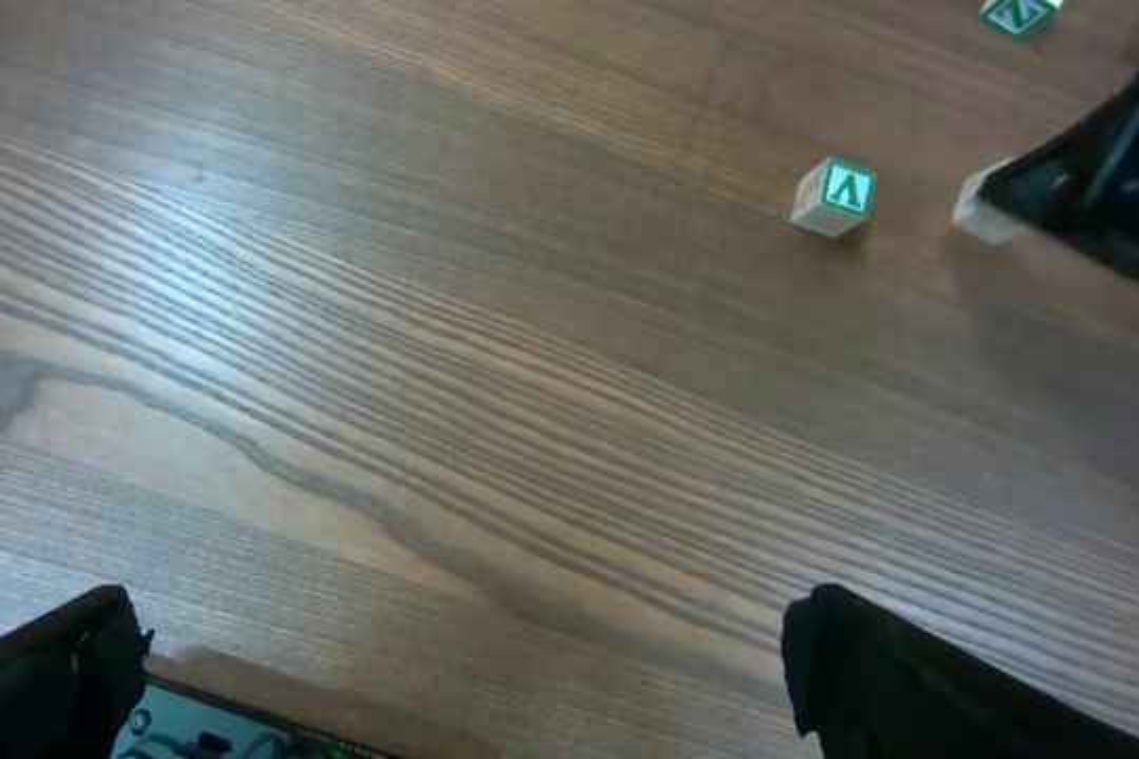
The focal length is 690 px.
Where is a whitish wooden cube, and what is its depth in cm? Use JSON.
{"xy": [836, 192], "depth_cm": 37.2}
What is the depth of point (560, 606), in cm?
36.2
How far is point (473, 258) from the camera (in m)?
0.389
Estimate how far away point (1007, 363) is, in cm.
40.6
